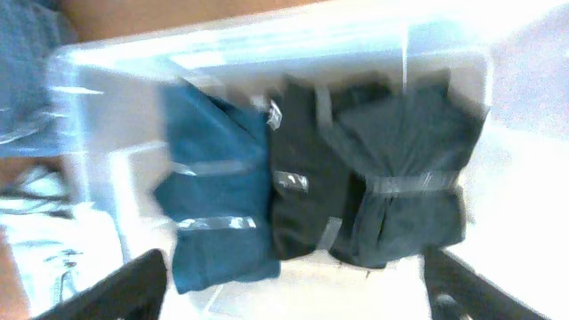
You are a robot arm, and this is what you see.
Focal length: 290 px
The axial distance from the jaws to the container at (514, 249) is 155 millimetres.
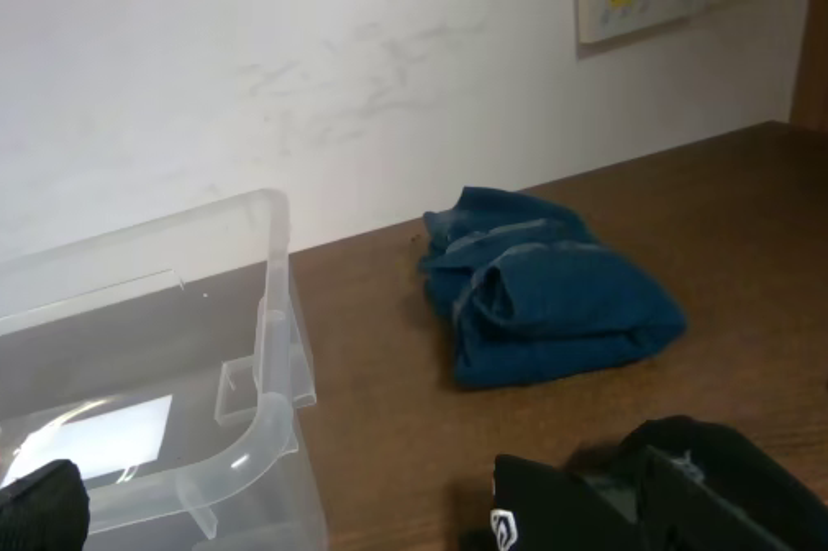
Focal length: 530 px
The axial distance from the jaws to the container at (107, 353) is 318 millimetres.
